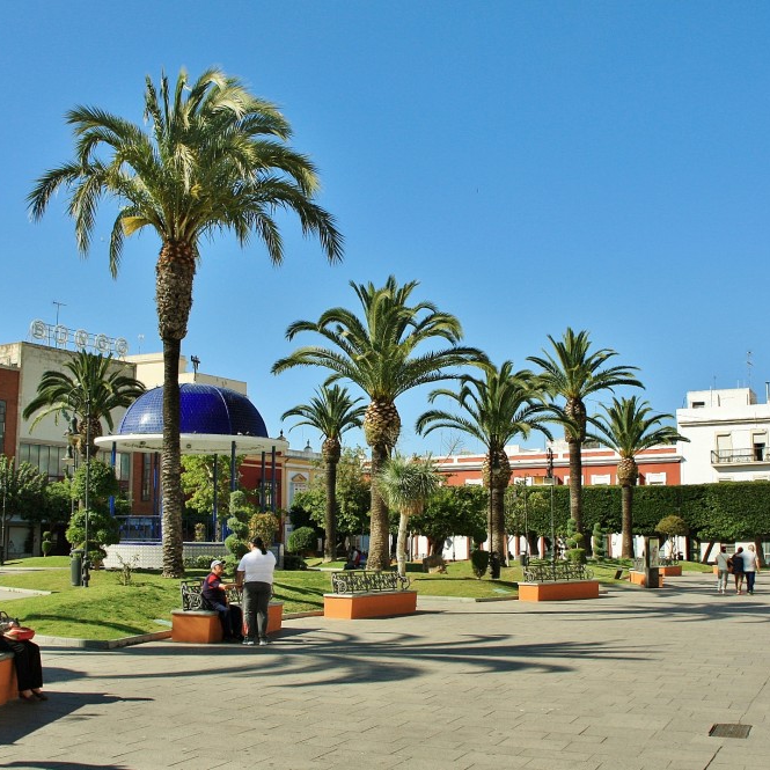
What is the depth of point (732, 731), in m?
8.41
